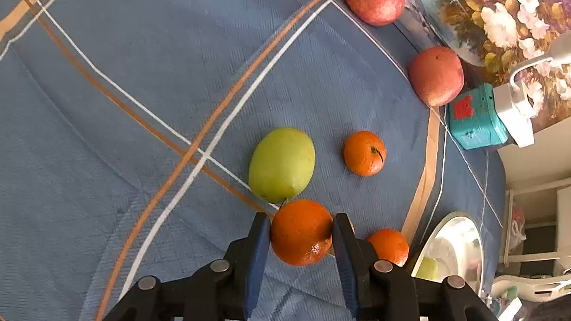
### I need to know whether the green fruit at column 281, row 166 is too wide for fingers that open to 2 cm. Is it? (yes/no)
yes

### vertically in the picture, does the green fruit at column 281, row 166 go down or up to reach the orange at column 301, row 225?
down

